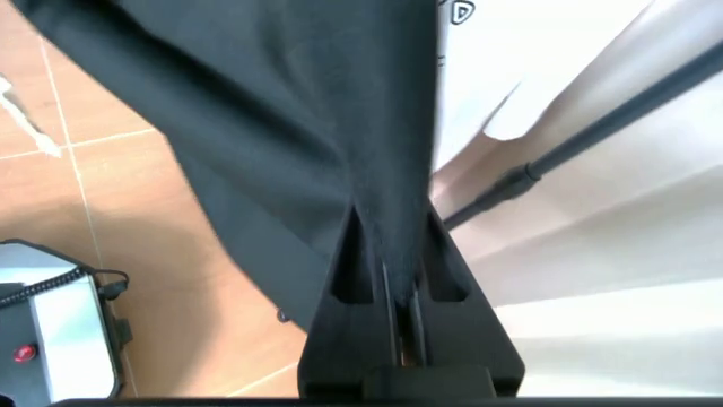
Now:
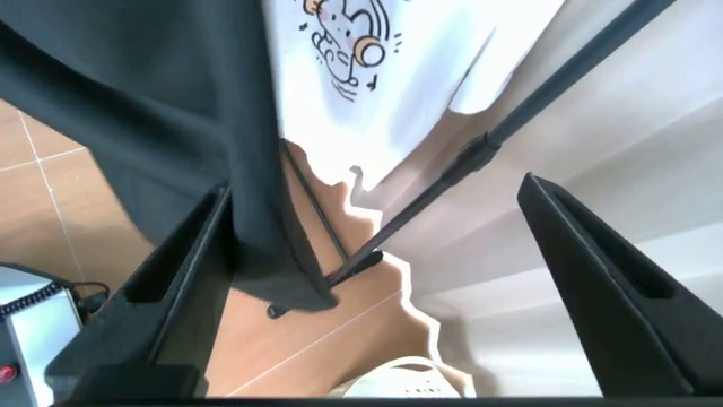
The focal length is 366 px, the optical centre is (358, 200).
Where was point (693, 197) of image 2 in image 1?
out of view
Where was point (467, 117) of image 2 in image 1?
[496, 143]
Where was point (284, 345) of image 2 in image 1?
[291, 349]
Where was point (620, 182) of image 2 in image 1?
[652, 221]
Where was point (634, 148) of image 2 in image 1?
[669, 189]
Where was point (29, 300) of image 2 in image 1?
[54, 283]
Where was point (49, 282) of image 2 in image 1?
[74, 266]
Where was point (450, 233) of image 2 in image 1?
[467, 253]
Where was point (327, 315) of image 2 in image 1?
hidden
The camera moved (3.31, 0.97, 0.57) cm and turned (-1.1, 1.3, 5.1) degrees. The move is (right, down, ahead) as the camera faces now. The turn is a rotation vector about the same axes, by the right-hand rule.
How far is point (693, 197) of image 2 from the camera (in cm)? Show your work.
Same point in image 1: out of view, so can't triangulate
Depth ≈ 43.4 cm
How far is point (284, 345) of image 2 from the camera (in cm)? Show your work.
Same point in image 1: (291, 349)
Lens distortion: small
With the camera's turn undone = (291, 349) rotated by (1.1, -1.3, -5.1) degrees = (296, 347)
Disparity in x = 296 − 284 = 12 px
Pixels from centre = 296 − 358 = -62 px
Depth = (focal length × move right − pixels from centre × move ahead) ÷ disparity = (366 × 3.31 − (-62) × 0.57) ÷ 12 = (1211.46 − (-35.34)) ÷ 12 = 1246.8 ÷ 12 = 103.9 cm
